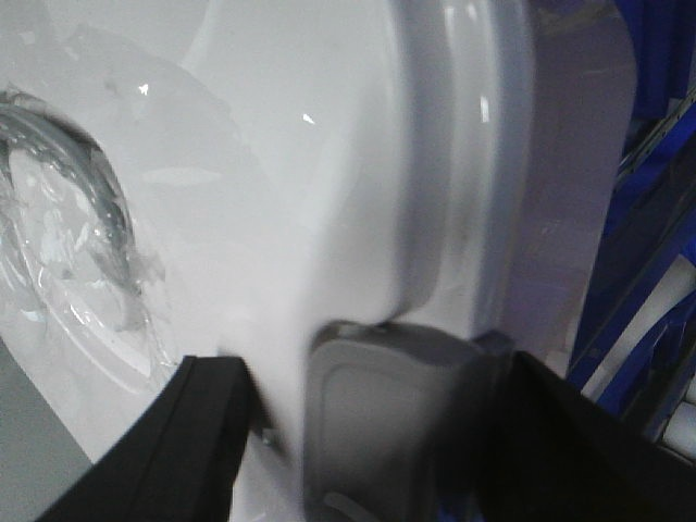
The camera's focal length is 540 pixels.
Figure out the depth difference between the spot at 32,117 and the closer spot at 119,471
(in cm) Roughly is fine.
Just about 7 centimeters.

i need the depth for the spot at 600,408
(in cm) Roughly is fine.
Depth: 8 centimeters.

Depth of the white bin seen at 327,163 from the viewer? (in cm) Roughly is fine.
Roughly 8 centimeters from the viewpoint.

